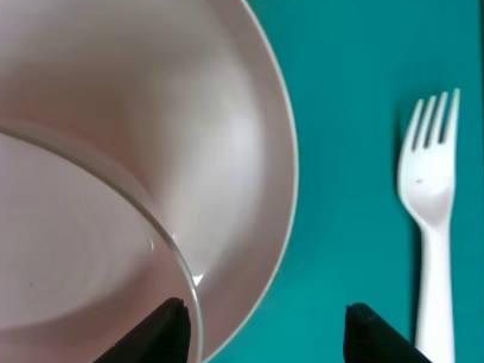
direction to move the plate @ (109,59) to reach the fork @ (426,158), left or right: right
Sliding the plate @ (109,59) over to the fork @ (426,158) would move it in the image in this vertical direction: down.
